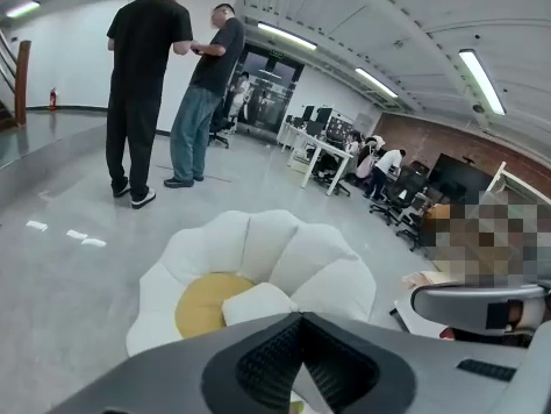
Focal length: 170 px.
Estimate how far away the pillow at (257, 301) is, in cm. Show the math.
True size ≈ 21.5 cm
Endpoints: (222, 310), (286, 295)
Size in the image = √((286 - 222)² + (310 - 295)²) = 66 px
Distance from the camera = focal length × true size / size in the image = 170 × 21.5 / 66 = 55.4 cm
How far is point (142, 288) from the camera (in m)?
0.49
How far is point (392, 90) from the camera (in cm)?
306.6
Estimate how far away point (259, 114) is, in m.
4.48
